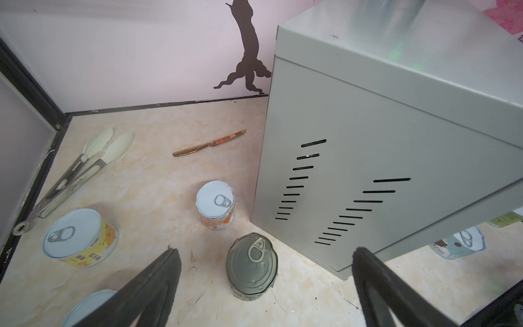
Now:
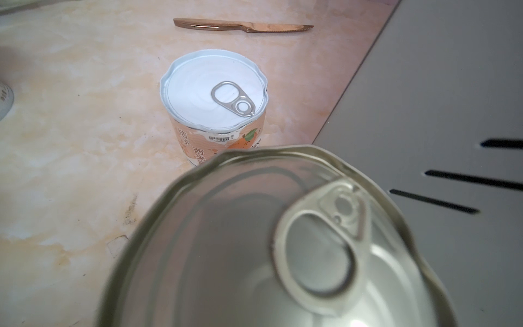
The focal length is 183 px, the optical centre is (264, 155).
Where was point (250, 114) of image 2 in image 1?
[230, 205]
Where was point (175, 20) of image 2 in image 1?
[173, 154]
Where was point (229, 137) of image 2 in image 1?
[225, 216]
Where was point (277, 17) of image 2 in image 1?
[225, 129]
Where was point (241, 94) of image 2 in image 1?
[225, 198]
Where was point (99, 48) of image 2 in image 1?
[142, 186]
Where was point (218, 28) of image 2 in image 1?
[196, 150]
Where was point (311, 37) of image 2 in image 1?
[246, 137]
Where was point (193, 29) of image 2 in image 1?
[184, 155]
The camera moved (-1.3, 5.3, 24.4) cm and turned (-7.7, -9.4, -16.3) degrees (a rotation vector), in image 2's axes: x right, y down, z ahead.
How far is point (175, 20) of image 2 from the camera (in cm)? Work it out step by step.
Same point in image 1: (173, 154)
Lens distortion: small, but non-square pixels can throw off triangulation
Depth: about 25.8 cm
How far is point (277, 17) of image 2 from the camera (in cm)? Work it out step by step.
Same point in image 1: (225, 129)
Lens distortion: small, but non-square pixels can throw off triangulation
Depth: about 31.3 cm
